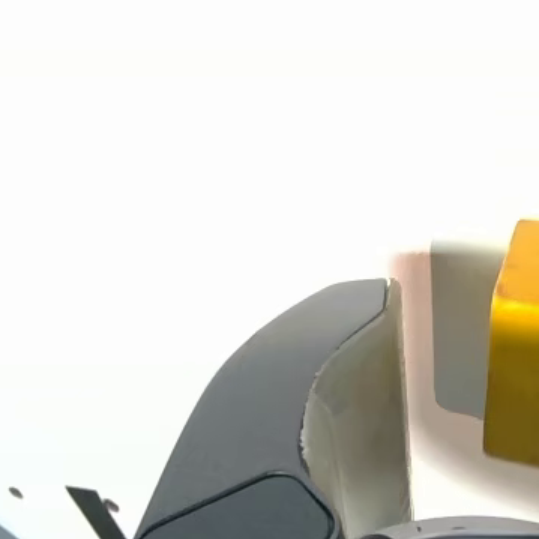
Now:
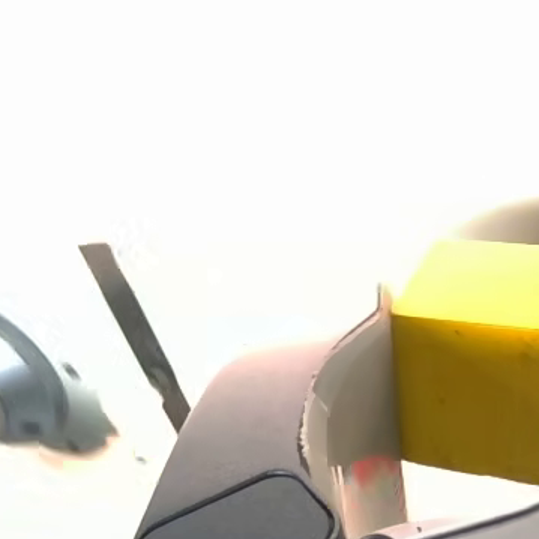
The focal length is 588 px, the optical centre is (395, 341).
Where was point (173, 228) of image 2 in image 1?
hidden
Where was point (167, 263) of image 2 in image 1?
hidden
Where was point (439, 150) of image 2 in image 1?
[429, 508]
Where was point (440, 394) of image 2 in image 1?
moved
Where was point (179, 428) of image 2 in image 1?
out of view
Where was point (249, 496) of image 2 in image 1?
on the gripper
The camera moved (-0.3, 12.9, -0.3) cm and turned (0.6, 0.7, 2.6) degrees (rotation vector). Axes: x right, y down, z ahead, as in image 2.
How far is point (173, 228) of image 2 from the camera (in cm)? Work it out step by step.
Same point in image 1: hidden, so can't triangulate
Depth ≈ 26.1 cm
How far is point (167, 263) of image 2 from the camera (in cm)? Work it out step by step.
Same point in image 1: hidden, so can't triangulate
Depth ≈ 27.3 cm
